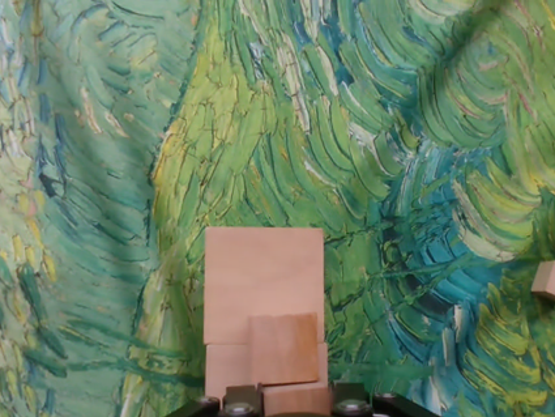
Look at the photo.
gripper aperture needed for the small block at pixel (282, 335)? 0.030m
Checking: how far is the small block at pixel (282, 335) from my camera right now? 0.269m
